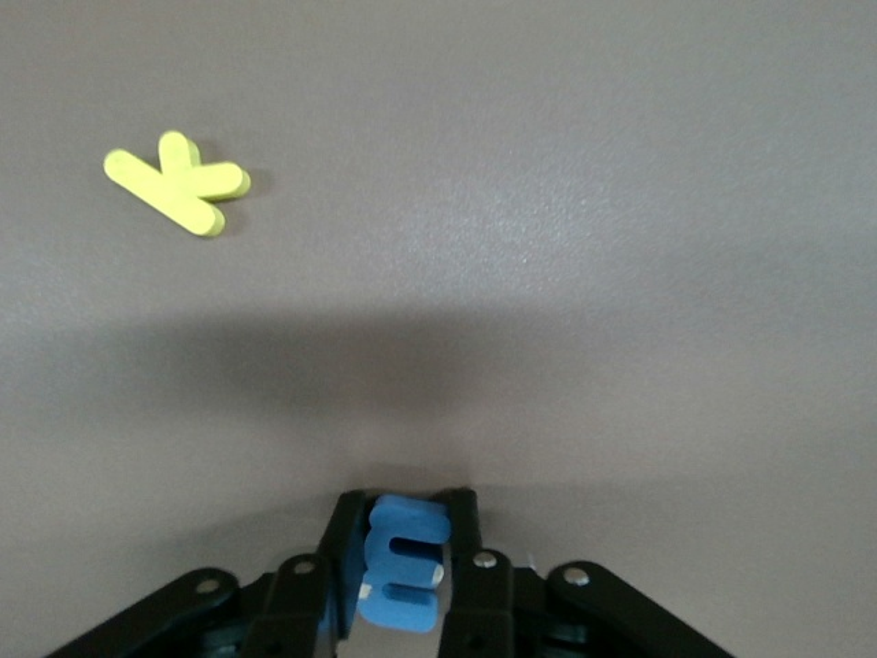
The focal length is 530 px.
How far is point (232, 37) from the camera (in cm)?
14.6
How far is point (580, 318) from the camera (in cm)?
15.4
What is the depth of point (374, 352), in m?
0.153
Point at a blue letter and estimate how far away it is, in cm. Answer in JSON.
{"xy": [402, 561], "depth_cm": 14.8}
